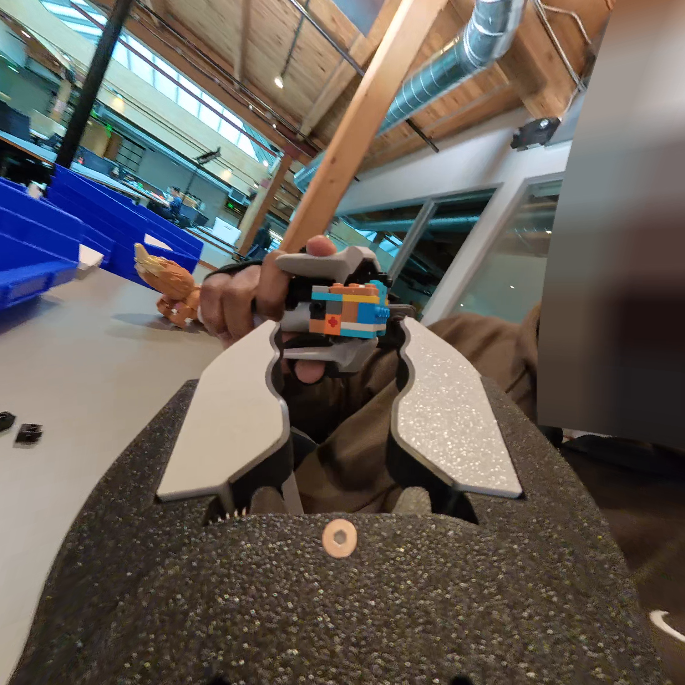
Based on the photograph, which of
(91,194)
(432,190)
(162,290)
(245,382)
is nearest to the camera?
(245,382)

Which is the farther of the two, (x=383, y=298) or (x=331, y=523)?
(x=383, y=298)

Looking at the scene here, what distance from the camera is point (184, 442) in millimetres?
71

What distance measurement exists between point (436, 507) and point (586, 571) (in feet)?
0.089

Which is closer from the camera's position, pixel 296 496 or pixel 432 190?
pixel 296 496

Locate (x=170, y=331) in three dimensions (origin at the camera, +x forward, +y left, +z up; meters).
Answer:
(0.444, 0.267, 0.016)

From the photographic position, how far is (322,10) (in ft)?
9.814

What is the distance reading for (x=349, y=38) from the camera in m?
3.119

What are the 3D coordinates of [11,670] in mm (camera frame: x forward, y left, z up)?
(108, 124, -123)

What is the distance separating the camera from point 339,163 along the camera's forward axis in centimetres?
165.6

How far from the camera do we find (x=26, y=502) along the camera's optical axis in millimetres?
157

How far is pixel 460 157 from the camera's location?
9.855ft

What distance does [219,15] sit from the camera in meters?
3.774

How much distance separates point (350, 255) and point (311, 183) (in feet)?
6.021

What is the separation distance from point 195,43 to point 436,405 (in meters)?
6.803

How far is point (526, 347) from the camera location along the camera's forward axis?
1.018 feet

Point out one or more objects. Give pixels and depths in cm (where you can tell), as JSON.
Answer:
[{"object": "grey table", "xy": [92, 370], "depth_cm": 27.7}, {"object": "dark panel", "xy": [611, 259]}, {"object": "small lego model", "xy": [348, 315], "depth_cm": 13.4}]

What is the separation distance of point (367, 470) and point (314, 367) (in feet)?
0.578
